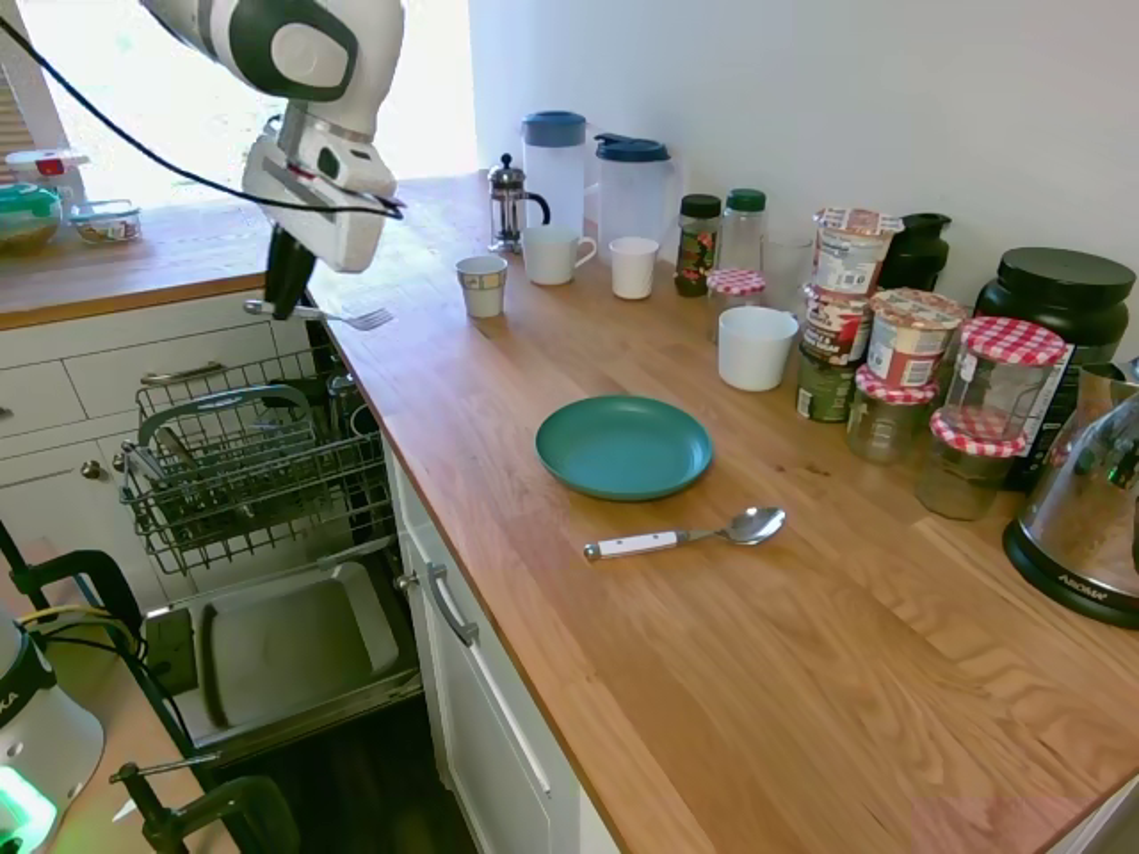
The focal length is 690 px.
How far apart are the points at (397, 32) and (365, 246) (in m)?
0.20
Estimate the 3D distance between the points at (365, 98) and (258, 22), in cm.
12.4
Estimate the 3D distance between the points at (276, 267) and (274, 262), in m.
0.007
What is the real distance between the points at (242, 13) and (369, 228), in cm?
19.7
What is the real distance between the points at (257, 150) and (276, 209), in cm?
7.2
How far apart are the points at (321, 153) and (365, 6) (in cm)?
13.3
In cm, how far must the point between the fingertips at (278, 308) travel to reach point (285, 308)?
1.3
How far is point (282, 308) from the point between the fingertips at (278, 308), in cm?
1.4
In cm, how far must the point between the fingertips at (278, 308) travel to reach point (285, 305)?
1.7
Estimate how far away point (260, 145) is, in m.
0.73
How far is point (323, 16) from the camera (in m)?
0.57
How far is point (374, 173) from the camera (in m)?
0.67
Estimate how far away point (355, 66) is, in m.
0.63
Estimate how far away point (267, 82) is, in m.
0.58
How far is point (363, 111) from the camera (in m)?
0.67
